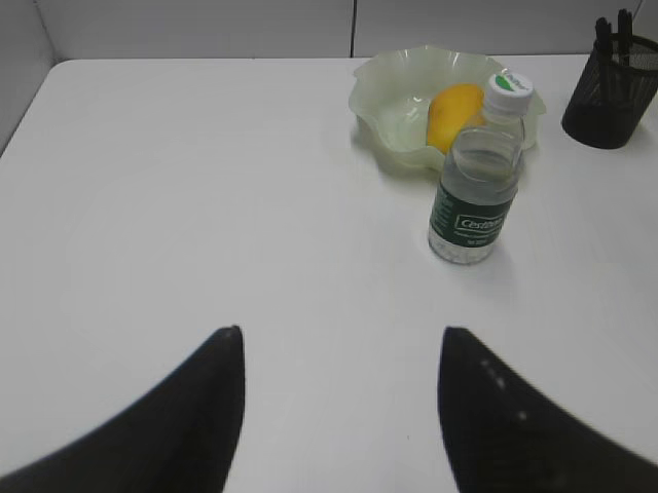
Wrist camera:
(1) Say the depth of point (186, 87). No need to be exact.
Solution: The depth is 63 centimetres.
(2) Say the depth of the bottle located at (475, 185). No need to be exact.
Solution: The depth is 39 centimetres.
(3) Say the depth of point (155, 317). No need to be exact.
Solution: The depth is 40 centimetres.
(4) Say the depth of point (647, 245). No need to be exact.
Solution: The depth is 48 centimetres.
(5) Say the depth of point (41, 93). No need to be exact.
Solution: The depth is 61 centimetres.
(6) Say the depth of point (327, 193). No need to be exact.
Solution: The depth is 51 centimetres.
